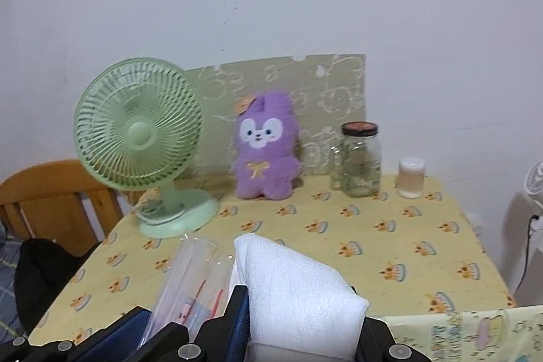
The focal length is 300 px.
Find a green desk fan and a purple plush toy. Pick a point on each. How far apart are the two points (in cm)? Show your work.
Green desk fan: at (139, 116), depth ~ 37.3 cm
Purple plush toy: at (268, 166), depth ~ 57.9 cm
Gap across the image ~ 17.9 cm
Depth gap = 57.9 - 37.3 = 20.6 cm
Straight-line distance = sqrt(gap across the image**2 + depth gap**2) = sqrt(17.9**2 + 20.6**2) = 27.3 cm
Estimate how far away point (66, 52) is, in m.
0.541
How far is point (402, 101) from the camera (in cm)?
58.9
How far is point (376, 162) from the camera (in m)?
0.558
